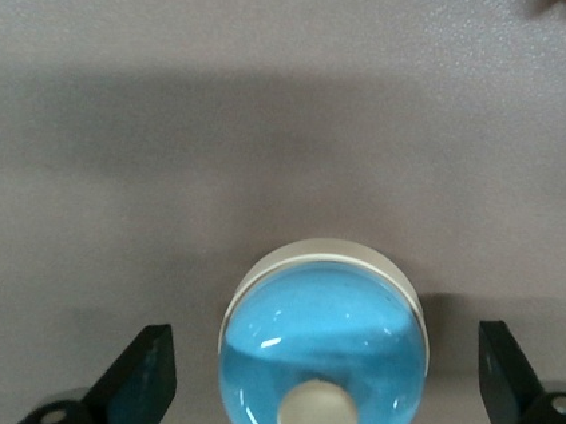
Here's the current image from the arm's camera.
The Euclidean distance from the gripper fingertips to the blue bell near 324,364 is 0.034 metres.
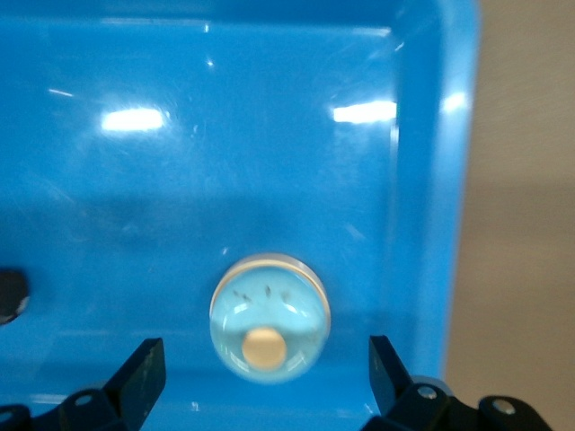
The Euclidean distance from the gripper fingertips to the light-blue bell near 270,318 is 0.012 metres.
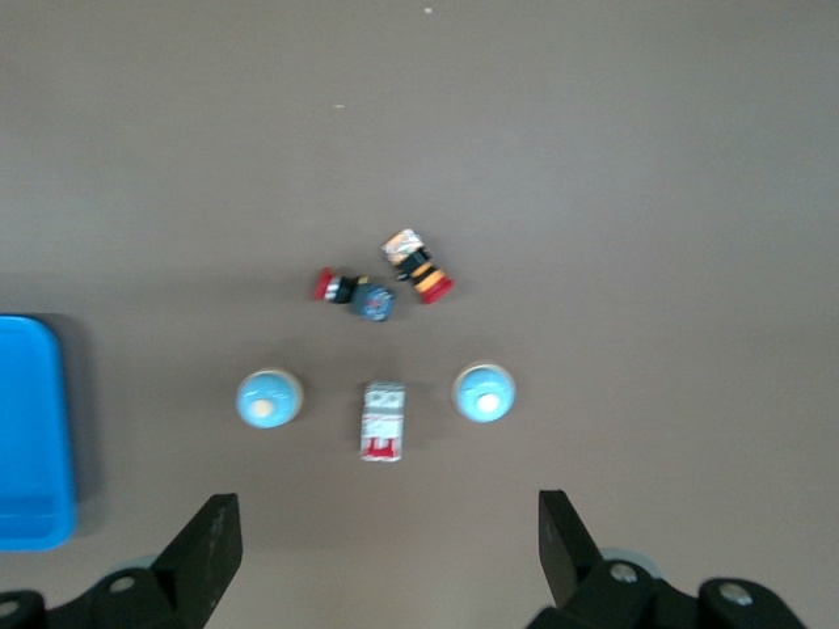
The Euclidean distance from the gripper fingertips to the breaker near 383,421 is 0.345 metres.
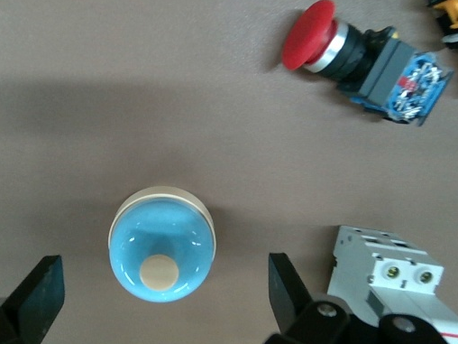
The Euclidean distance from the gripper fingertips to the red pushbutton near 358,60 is 0.135 metres.
